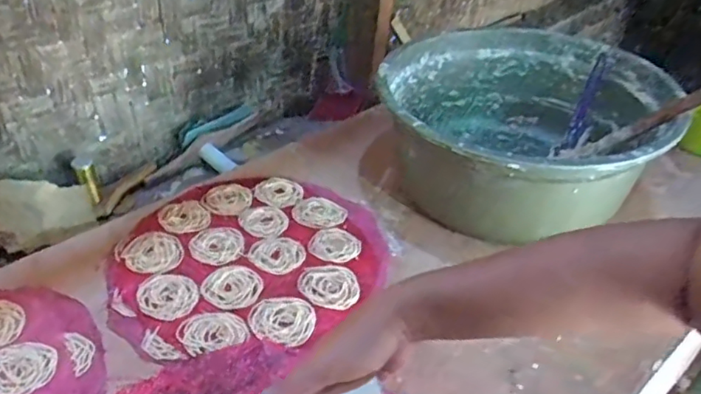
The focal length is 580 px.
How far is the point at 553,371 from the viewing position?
25.86 inches

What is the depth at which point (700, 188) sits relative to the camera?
952mm

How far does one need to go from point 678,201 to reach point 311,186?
56.4 centimetres

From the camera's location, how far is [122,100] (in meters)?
0.975

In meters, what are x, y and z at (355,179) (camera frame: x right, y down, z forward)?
(0.006, -0.027, 0.936)

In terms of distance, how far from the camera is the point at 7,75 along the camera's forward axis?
82.2 centimetres

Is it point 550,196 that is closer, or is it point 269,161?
point 550,196

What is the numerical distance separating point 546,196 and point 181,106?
0.662 meters

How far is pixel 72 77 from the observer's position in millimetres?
899

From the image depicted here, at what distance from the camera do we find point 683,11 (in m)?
1.917

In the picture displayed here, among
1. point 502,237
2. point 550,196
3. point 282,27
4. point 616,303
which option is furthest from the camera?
point 282,27

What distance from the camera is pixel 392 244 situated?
82.5cm

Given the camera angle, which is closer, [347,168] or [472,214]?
[472,214]

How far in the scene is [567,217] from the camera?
79.1 cm

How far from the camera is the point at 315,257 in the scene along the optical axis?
0.771m

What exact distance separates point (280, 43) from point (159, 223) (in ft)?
1.705

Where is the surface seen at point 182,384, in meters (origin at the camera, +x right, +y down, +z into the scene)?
(-0.180, 0.200, 0.607)

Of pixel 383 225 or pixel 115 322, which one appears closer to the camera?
pixel 115 322

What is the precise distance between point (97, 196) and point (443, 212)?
0.551 metres

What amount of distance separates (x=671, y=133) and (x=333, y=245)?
436mm

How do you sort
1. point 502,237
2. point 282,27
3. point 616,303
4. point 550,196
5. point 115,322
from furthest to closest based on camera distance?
point 282,27 → point 502,237 → point 550,196 → point 115,322 → point 616,303

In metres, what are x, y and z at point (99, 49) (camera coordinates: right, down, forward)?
(-0.406, -0.238, 0.915)

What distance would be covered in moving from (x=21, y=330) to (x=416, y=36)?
1.006 metres
